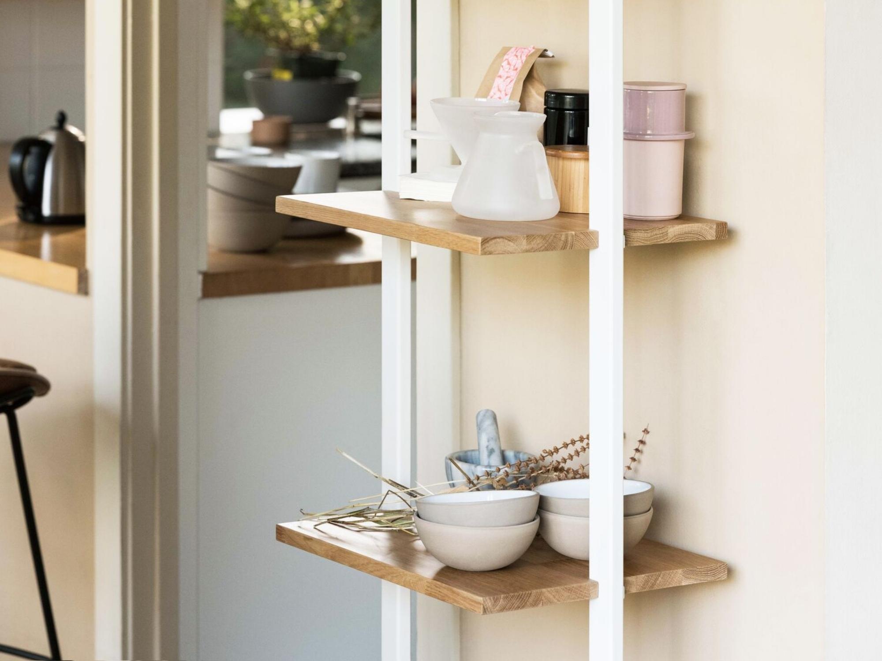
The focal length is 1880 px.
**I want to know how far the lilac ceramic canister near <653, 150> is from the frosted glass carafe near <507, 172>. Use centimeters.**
About 17.5 cm.

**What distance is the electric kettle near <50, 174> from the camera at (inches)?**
Estimated at 151.1 in.

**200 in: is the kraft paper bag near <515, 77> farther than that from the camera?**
no

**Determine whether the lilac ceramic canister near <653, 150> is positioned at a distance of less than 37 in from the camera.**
no

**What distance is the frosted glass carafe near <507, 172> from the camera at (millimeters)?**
That's 2114 mm.

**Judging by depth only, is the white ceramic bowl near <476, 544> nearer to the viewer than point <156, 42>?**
yes

